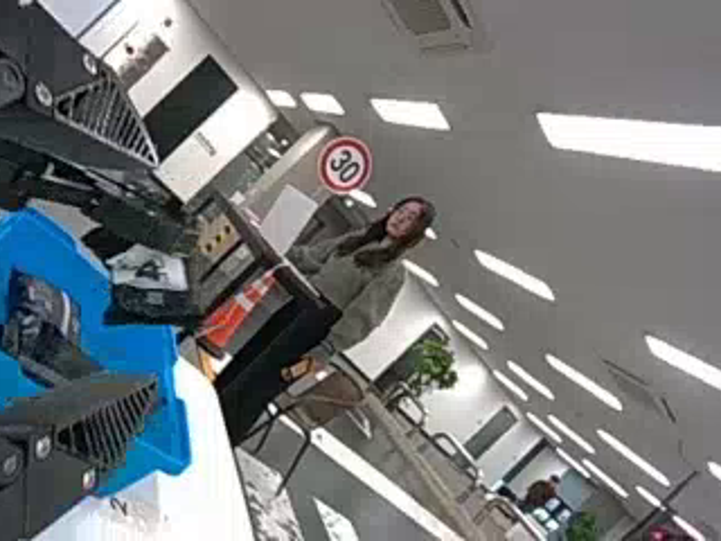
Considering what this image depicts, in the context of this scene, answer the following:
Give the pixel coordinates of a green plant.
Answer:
[431,366]

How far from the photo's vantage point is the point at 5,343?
400 millimetres

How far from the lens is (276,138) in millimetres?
7358

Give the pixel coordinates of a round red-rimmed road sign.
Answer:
[345, 165]

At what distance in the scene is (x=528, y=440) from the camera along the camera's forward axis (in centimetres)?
797.0

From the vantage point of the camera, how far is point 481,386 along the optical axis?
8031 mm

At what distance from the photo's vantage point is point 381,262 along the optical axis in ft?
7.423
